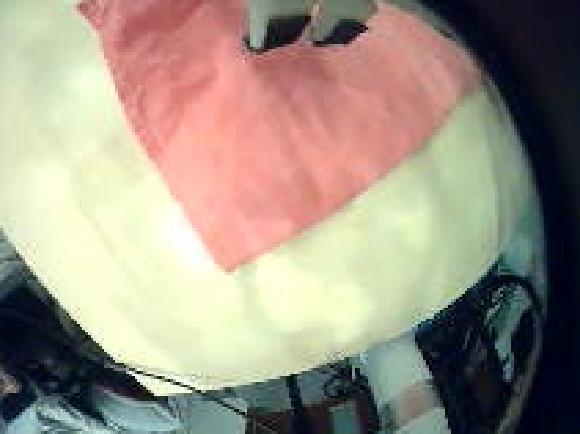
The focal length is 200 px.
The distance from the camera to the garment at (287,116) is 15 centimetres.
The z-distance from the camera to point (34,341) is 50 centimetres.
Relative to the camera, point (218,429) sits at a depth of 98 centimetres.
Point (229,396) sits 125 centimetres from the camera.
